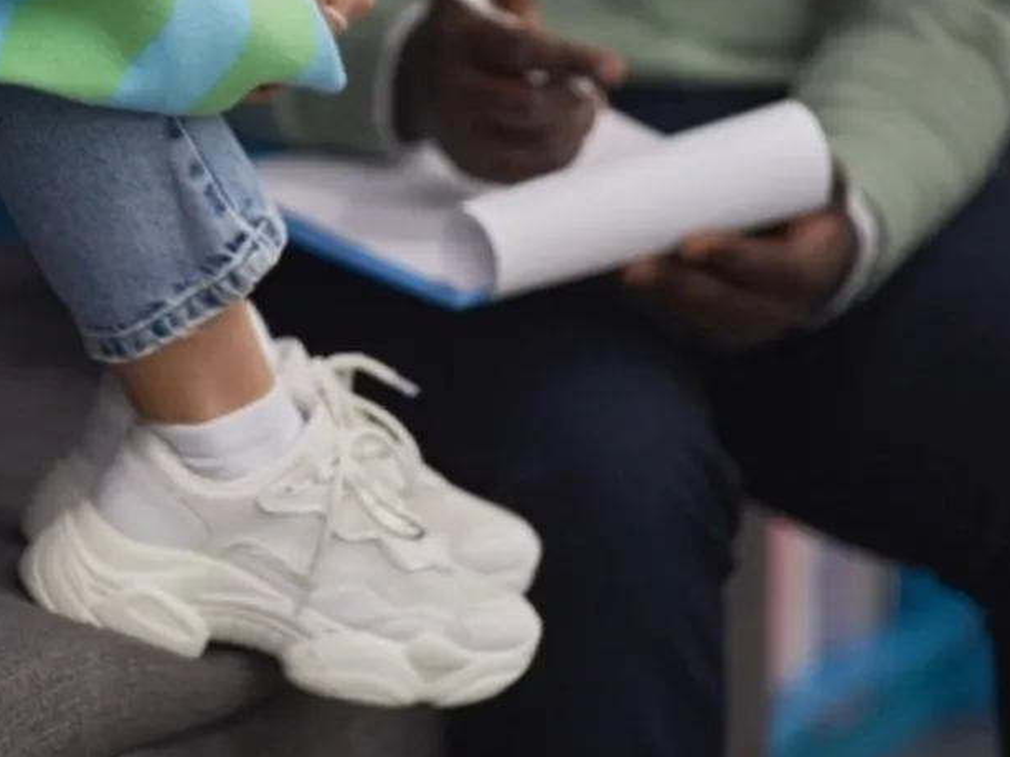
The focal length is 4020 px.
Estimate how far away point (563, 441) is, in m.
2.379
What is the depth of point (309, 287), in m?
2.548
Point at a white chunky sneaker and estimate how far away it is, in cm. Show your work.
Pixel: (284, 573)
Edge pixels: (55, 518), (537, 637)
Apparent size = sqrt((537 - 55)^2 + (637 - 518)^2) = 496 px
Actual size ≈ 27.1 cm
Distance = focal length * actual size / apparent size = 4020 * 27.1 / 496 = 219.6 cm
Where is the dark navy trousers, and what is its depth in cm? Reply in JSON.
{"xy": [811, 441], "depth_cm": 253.6}
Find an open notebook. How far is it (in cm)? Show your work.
Pixel: (553, 211)
Edge pixels: (294, 235), (827, 172)
Apparent size = sqrt((827 - 294)^2 + (235 - 172)^2) = 537 px
Actual size ≈ 32.4 cm
Distance = focal length * actual size / apparent size = 4020 * 32.4 / 537 = 242.5 cm
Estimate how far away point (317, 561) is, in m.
2.192
